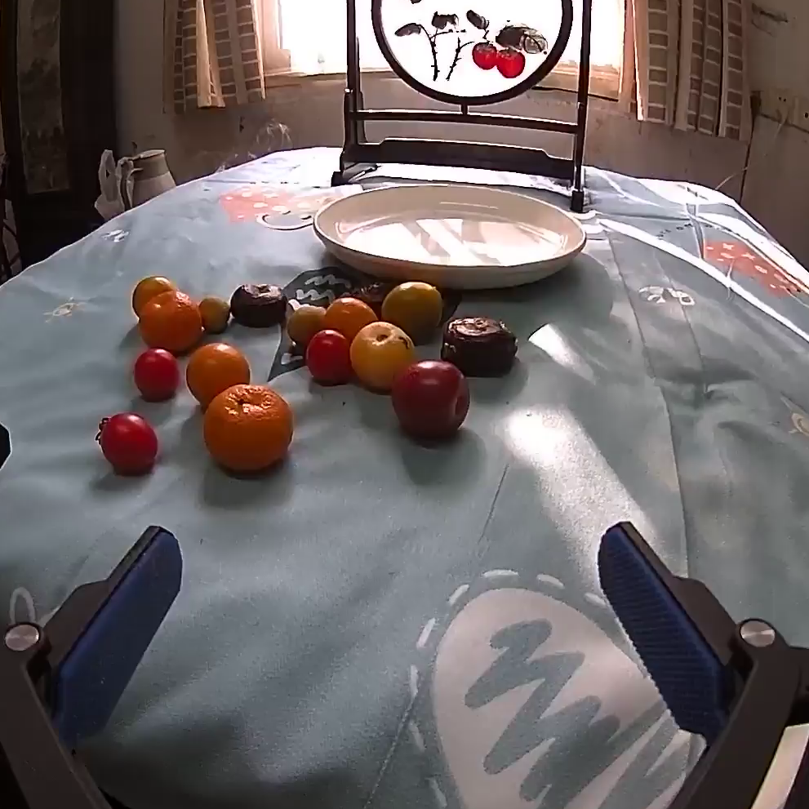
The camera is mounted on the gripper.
[request] When pixel columns are numbered from the left, which object has the smaller column index, the white jug or the dark red plum?
A. the white jug B. the dark red plum
[reply] A
[request] If I drag the dark red plum straight away from the white jug, which way does it move in the image, left or right?
A. right B. left
[reply] A
[request] A list sorted from nearest to farthest from the camera puts the dark red plum before the dark-framed round painted screen. Is that order correct or wrong?
A. wrong B. correct
[reply] B
[request] Flicking between left and right images of a stereo camera here, which would appear to jump more: the dark-framed round painted screen or the white jug?
A. the dark-framed round painted screen B. the white jug
[reply] A
[request] Trimming the image from the top edge downward, which of the dark-framed round painted screen or the dark red plum stays visible longer?
A. the dark-framed round painted screen B. the dark red plum
[reply] B
